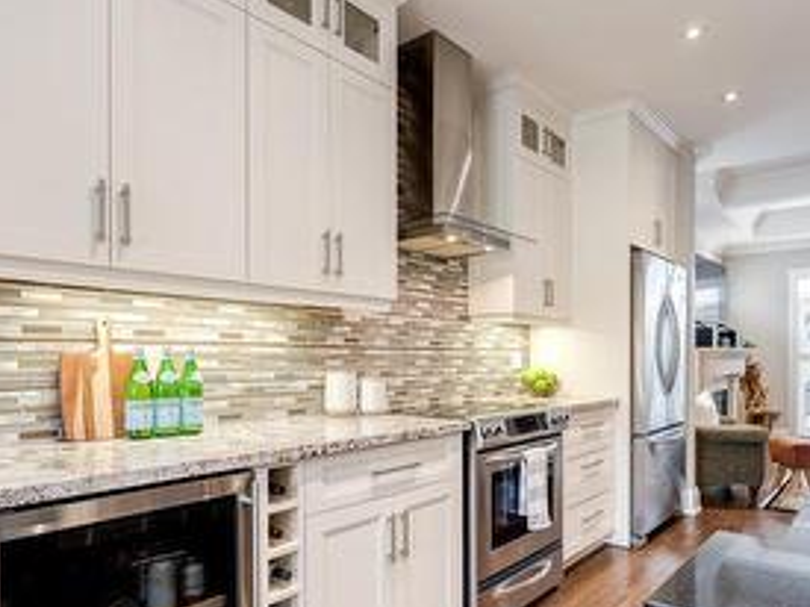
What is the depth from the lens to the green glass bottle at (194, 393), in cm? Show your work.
Edge pixels: (191, 353), (193, 434)
True size across the line of sight ≈ 26.5 cm
Size in the image = √((193 − 191)² + (434 − 353)²) = 81 px
Focal length ≈ 620 px
Distance from the camera = focal length × true size ÷ size in the image = 620 × 26.5 ÷ 81 = 202.8 cm
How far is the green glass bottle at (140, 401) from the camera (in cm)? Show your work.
Edge pixels: (139, 354), (139, 439)
True size across the line of sight ≈ 25.6 cm
Size in the image = 439 − 354 = 85 px
Distance from the camera = focal length × true size ÷ size in the image = 620 × 25.6 ÷ 85 = 186.7 cm
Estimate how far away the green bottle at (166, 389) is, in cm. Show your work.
Edge pixels: (165, 353), (167, 436)
True size across the line of sight ≈ 26.1 cm
Size in the image = √((167 − 165)² + (436 − 353)²) = 83 px
Distance from the camera = focal length × true size ÷ size in the image = 620 × 26.1 ÷ 83 = 195.0 cm
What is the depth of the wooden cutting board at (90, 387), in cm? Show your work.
Edge pixels: (97, 319), (96, 441)
True size across the line of sight ≈ 36.1 cm
Size in the image = √((97 − 96)² + (441 − 319)²) = 122 px
Distance from the camera = focal length × true size ÷ size in the image = 620 × 36.1 ÷ 122 = 183.5 cm
